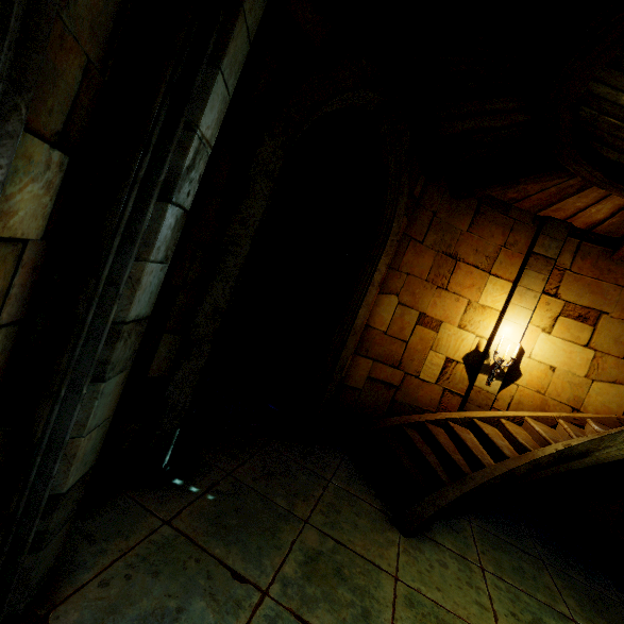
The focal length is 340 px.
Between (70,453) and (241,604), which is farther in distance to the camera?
(241,604)

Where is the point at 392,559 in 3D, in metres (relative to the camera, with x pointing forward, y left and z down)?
(3.96, -0.95, 2.89)

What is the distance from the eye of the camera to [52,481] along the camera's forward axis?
199 cm

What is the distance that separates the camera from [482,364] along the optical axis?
695 cm

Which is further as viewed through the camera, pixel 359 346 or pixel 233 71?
pixel 359 346

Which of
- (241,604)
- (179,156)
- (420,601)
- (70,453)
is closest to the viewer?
(179,156)

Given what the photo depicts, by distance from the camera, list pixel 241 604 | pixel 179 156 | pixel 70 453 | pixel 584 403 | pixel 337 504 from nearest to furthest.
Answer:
pixel 179 156
pixel 70 453
pixel 241 604
pixel 337 504
pixel 584 403

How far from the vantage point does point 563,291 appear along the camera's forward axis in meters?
6.69

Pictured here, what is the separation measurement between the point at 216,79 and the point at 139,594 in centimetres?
353

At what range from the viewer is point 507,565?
4.72 metres

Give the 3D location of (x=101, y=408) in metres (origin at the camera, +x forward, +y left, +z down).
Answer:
(2.10, 1.27, 0.58)

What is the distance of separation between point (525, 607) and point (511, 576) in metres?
0.50

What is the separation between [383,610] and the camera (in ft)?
10.6

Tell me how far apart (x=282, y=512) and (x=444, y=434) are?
12.6 feet

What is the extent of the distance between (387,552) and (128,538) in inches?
112

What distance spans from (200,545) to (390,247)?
16.8 ft

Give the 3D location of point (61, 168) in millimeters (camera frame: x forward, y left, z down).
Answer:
(1535, 1109, -638)

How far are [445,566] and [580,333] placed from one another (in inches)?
201

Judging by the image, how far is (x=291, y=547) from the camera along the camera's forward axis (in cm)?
357

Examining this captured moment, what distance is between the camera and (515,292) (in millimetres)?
6798

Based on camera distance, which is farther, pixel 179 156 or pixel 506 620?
pixel 506 620

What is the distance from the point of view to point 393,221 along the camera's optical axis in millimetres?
5882

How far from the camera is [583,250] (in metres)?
6.62
